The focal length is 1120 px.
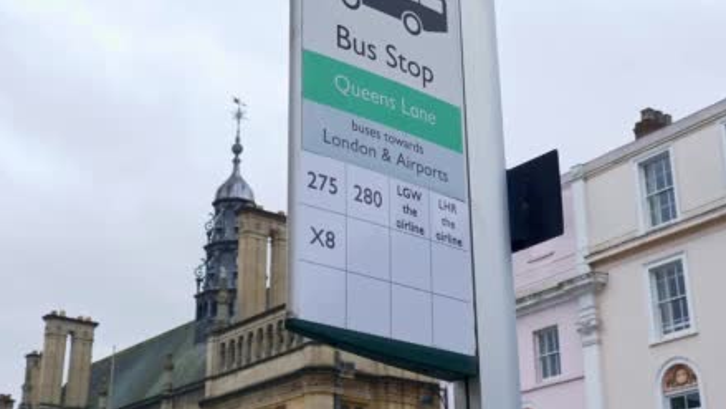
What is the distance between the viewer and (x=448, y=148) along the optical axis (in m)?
8.27

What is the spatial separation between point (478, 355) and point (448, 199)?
3.72 ft

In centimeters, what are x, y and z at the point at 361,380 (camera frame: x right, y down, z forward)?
(-5, 521, 3338)

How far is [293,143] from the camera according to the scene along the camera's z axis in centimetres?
734

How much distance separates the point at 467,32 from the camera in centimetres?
884

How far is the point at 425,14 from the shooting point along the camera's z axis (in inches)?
335

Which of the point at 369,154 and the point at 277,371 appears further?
the point at 277,371

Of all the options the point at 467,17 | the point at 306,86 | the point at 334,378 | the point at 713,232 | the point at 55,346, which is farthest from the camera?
the point at 55,346

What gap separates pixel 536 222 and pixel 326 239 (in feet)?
6.57

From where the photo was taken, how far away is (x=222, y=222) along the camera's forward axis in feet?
201

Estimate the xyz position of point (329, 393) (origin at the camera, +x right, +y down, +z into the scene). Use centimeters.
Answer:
(-96, 545, 3248)

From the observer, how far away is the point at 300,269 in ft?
23.0

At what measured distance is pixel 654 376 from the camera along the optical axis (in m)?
23.5

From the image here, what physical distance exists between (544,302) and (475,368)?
18375 millimetres

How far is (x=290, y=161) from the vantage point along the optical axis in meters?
7.31

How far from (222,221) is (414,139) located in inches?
2118

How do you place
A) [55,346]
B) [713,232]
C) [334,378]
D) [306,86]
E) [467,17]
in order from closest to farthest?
[306,86] < [467,17] < [713,232] < [334,378] < [55,346]

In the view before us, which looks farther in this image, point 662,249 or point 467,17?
point 662,249

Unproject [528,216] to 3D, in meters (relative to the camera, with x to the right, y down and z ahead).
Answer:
(1.25, 0.09, 8.53)

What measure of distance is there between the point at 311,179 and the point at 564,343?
62.9 ft

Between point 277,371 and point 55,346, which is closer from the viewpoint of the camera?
point 277,371

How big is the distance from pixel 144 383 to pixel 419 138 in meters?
43.1

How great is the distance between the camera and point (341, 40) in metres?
7.78
